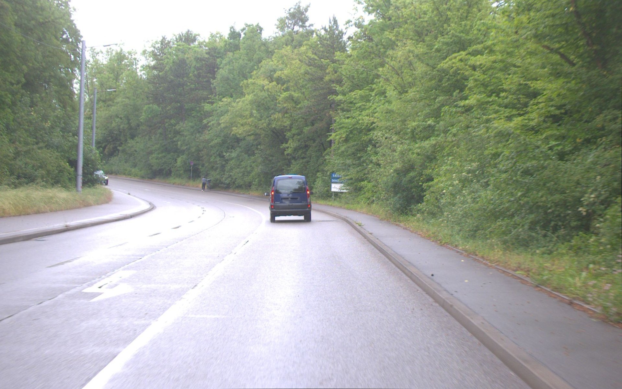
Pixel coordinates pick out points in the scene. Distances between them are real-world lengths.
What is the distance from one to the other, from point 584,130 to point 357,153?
44.5 m

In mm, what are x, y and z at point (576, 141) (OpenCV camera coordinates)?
(5618, -1027, 23292)

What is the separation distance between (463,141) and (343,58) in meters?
40.5

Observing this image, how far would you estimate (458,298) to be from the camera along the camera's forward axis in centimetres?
1354

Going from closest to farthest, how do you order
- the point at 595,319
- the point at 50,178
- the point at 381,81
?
the point at 595,319 → the point at 50,178 → the point at 381,81

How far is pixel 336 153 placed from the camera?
67590 millimetres

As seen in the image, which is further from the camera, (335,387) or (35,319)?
(35,319)

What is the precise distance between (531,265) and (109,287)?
6469mm

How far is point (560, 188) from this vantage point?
19.6 meters

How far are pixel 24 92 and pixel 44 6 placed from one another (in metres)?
4.82

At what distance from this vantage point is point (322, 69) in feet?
246

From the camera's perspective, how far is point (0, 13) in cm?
4834

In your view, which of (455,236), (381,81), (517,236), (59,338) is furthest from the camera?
(381,81)

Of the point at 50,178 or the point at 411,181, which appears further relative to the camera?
the point at 50,178

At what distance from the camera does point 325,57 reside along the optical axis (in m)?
74.5

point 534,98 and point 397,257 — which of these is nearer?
point 397,257

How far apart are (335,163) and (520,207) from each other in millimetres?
54709

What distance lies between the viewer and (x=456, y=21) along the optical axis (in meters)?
41.0

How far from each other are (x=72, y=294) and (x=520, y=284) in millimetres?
6124

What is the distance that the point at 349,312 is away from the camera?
1306 centimetres

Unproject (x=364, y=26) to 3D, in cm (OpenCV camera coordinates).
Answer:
(332, -968, 6601)

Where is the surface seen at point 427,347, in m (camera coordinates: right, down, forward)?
(1.10, 1.44, 10.25)

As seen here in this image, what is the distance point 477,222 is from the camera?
24.7 m
